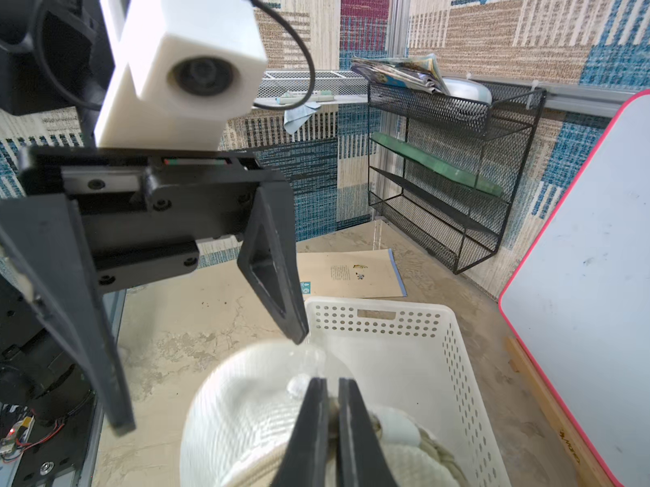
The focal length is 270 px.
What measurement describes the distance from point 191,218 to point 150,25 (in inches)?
3.32

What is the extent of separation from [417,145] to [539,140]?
283 millimetres

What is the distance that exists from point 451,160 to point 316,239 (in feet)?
1.312

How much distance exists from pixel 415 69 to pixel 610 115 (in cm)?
26.6

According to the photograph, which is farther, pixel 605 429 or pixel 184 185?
pixel 605 429

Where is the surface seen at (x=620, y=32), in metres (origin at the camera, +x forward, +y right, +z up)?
(0.345, 0.389, 0.258)

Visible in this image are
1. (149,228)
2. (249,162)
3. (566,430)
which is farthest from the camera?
(566,430)

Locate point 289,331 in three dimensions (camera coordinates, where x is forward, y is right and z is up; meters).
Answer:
(0.172, -0.022, -0.051)

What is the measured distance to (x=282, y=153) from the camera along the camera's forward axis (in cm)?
72.0

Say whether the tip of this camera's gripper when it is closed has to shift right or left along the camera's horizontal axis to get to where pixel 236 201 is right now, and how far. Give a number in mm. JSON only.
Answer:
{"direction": "left", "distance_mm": 53}

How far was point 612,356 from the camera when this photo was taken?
1.030ft

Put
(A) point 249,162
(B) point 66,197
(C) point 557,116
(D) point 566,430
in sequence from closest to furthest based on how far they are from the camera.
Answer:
1. (B) point 66,197
2. (A) point 249,162
3. (D) point 566,430
4. (C) point 557,116

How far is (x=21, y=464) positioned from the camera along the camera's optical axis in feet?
1.206

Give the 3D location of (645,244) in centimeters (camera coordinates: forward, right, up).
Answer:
(29.4, 35.7, -0.1)

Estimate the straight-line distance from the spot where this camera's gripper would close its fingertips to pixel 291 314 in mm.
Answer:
75

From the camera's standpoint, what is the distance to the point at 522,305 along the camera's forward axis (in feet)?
1.474

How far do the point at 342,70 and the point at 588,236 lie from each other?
59.8 centimetres

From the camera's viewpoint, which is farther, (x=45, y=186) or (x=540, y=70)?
(x=540, y=70)

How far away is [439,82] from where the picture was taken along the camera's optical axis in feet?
1.369

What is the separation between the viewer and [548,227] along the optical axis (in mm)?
415

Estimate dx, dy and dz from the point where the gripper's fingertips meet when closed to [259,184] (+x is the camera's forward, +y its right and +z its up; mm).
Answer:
(60, -40, 81)

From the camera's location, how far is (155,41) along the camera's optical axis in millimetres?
81

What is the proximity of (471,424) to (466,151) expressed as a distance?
1.581 ft

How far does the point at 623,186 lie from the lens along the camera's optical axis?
1.052 feet

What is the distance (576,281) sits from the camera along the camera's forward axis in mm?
364

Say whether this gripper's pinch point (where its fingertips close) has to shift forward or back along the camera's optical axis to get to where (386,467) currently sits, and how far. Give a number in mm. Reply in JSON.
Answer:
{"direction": "back", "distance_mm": 36}

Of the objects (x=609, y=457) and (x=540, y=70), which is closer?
(x=609, y=457)
